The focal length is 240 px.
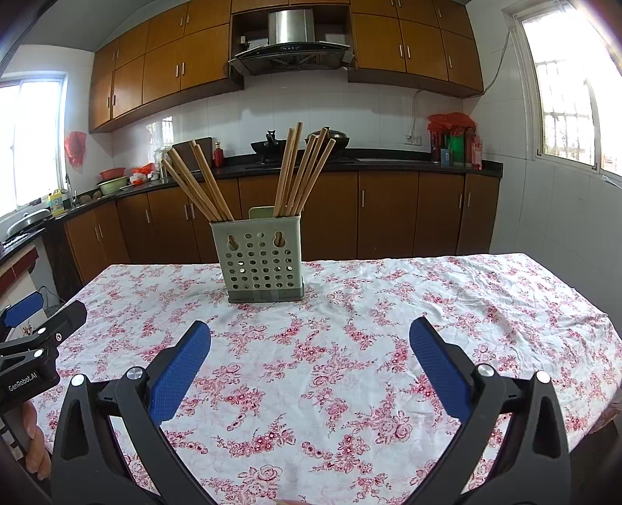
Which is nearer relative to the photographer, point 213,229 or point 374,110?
point 213,229

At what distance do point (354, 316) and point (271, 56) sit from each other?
168.2 centimetres

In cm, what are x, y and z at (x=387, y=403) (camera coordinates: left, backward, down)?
(-7.7, -19.8, 15.2)

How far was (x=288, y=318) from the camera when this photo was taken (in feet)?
1.10

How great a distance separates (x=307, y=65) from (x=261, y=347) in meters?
1.94

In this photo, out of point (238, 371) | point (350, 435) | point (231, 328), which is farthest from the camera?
point (231, 328)

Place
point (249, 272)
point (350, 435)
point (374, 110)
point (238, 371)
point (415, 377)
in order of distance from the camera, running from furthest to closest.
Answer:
point (374, 110)
point (249, 272)
point (238, 371)
point (415, 377)
point (350, 435)

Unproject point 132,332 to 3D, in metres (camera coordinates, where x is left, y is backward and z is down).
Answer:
(0.282, -0.286, 0.126)

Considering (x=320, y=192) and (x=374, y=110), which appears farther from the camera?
(x=374, y=110)

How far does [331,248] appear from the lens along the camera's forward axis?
156.9 centimetres

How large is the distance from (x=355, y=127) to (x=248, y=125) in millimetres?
878

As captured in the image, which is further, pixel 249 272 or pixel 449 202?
pixel 449 202

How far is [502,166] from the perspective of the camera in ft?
4.17

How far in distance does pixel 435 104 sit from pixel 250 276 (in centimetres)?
218.4

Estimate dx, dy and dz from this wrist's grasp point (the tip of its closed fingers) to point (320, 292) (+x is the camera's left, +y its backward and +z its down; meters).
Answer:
(-0.015, -0.267, 0.030)

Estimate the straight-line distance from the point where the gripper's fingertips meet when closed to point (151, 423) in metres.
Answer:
0.10

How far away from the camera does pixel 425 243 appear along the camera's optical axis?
1.54m

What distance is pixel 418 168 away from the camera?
1.34m

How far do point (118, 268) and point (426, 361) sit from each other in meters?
0.69

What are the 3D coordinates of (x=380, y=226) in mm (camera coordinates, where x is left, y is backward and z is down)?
(-447, -1500, -168)

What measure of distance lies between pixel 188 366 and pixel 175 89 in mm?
1978

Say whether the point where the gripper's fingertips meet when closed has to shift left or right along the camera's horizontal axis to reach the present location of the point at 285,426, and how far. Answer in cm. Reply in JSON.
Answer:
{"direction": "left", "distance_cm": 2.4}

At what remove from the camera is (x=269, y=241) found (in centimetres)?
33.0

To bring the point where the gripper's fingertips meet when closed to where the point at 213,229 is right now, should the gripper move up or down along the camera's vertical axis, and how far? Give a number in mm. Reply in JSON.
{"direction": "up", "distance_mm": 69}

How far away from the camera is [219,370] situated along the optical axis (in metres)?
0.24

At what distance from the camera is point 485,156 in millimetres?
1459

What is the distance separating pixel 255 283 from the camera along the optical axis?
362 millimetres
